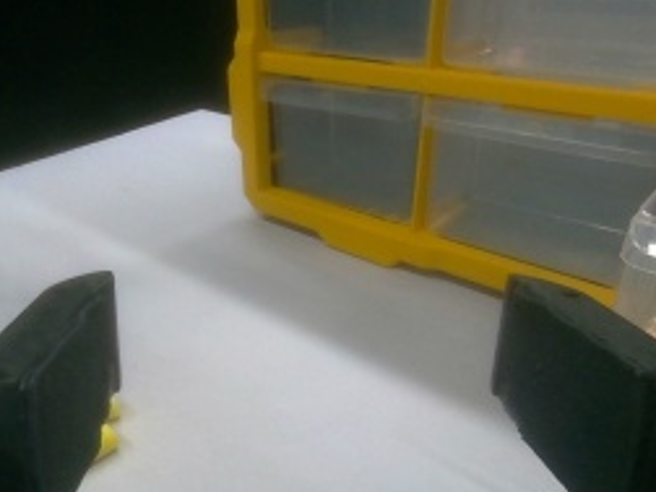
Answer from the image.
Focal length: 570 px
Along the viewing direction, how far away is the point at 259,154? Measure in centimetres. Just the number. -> 39.8
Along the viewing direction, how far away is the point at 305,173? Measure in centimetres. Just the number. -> 39.5
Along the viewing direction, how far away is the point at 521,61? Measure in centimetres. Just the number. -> 28.5
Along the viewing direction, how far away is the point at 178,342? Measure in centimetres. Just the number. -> 29.2
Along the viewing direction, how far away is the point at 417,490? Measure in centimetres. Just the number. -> 21.6
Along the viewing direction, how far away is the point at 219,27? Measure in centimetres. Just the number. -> 69.1
